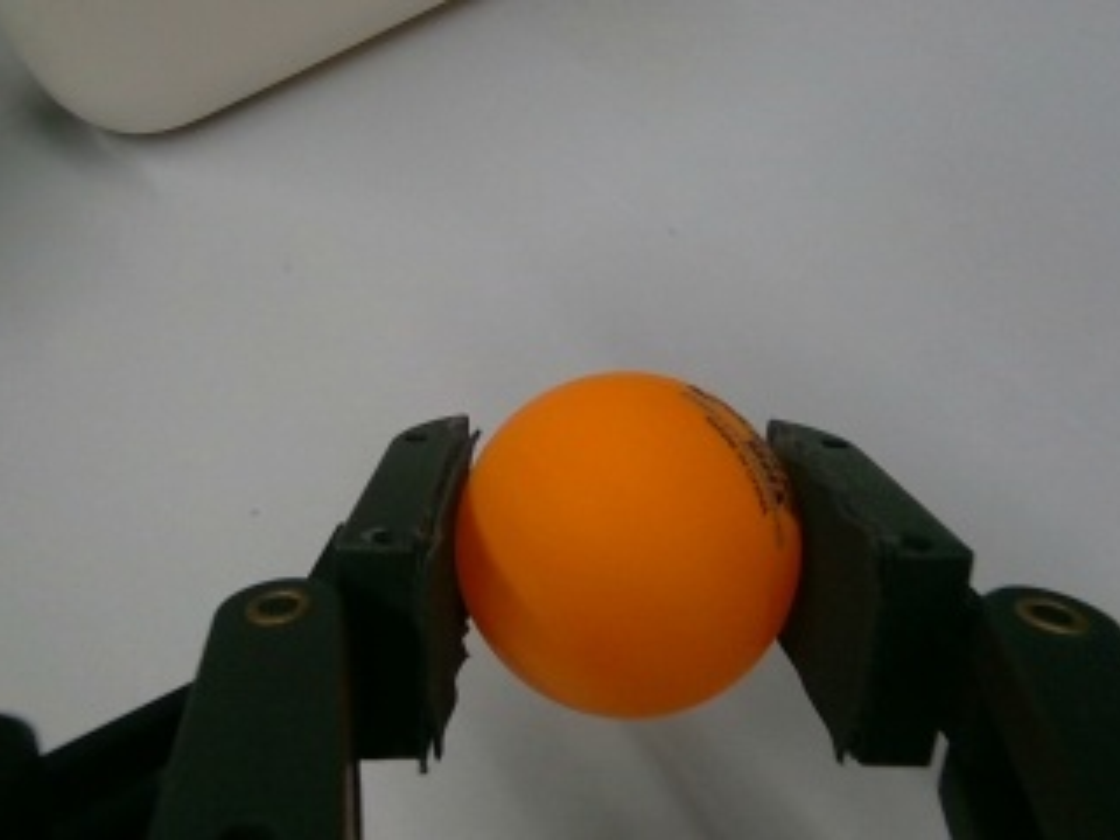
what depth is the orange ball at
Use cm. 7.4 cm
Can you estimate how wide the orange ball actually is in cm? 3.6 cm
